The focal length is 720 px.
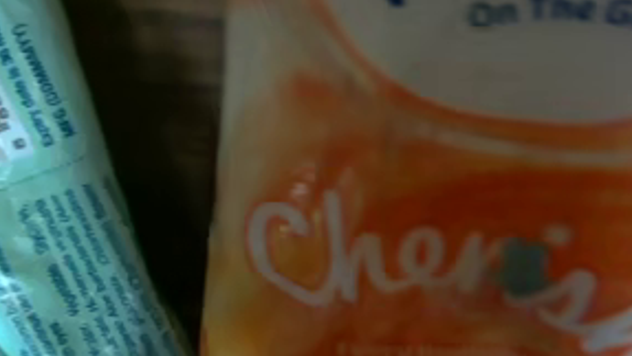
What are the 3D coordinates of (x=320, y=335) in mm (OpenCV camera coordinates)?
(0, 19, 84)

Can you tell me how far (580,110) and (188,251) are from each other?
0.06 m

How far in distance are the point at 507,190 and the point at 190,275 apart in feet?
0.17

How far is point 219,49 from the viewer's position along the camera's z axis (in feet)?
0.30

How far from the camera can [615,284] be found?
3.04 inches

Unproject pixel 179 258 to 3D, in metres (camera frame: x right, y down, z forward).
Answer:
(-0.021, 0.012, 0.105)

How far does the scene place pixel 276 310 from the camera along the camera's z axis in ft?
0.28

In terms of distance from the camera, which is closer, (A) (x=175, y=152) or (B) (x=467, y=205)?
(B) (x=467, y=205)

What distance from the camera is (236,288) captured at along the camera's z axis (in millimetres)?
84

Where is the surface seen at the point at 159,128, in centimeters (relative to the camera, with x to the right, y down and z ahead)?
(-2.2, -0.7, 9.8)

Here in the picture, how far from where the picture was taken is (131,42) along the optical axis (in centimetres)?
9.4

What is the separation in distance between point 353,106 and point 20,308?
48mm

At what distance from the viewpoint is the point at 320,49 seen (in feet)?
0.24

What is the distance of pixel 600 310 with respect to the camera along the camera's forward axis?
0.08 metres

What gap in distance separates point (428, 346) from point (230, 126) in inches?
1.33

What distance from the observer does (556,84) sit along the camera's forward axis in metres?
0.07

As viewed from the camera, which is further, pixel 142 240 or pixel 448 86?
pixel 142 240

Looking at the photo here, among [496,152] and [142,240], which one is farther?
[142,240]

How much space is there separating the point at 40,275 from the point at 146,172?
0.02 m

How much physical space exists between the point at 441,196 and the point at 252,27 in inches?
1.03

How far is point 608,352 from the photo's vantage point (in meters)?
0.08
